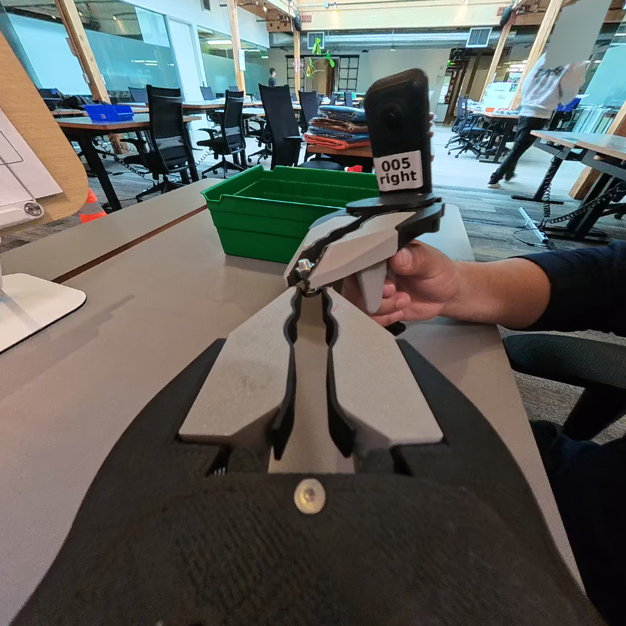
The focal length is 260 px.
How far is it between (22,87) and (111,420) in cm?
32.4

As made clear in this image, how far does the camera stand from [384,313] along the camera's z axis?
22.5cm

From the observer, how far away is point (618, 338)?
1303mm

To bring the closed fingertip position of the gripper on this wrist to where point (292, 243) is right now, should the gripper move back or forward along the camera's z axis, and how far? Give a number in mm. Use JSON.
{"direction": "forward", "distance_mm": 244}

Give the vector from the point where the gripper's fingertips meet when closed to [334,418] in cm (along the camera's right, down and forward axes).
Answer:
(0.6, 4.4, -7.9)

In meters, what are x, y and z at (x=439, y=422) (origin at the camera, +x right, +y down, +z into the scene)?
(0.032, 0.028, 0.067)

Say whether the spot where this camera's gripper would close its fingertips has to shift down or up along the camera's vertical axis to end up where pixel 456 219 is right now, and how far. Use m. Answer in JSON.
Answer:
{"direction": "up", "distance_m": 0.200}

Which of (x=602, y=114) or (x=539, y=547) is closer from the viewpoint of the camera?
(x=539, y=547)

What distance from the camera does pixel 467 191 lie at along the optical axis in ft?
11.649

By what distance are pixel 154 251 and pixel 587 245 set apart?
3297 mm

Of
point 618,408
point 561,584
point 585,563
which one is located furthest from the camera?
point 618,408

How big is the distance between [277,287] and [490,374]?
0.274 metres

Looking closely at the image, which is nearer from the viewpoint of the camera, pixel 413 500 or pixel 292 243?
pixel 413 500

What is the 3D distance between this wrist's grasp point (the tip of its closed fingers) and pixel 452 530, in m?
0.122

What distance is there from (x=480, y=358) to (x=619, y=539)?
0.180 metres

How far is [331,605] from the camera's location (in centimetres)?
3.8

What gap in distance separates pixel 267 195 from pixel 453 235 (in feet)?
1.289

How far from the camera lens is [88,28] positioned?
478.5 cm

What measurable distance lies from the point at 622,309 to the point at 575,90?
13.609ft

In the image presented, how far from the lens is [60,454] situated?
19.9 cm

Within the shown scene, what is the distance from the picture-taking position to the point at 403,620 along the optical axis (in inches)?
1.46

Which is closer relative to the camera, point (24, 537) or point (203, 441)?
point (203, 441)

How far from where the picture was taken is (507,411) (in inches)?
9.26

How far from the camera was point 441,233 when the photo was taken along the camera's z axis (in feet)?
1.754

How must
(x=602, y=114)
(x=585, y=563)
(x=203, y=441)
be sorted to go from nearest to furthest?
(x=203, y=441), (x=585, y=563), (x=602, y=114)

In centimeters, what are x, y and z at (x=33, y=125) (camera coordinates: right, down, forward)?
(-27.3, -18.3, 25.6)

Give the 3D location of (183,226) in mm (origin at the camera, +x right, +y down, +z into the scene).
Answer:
(-266, -178, 541)
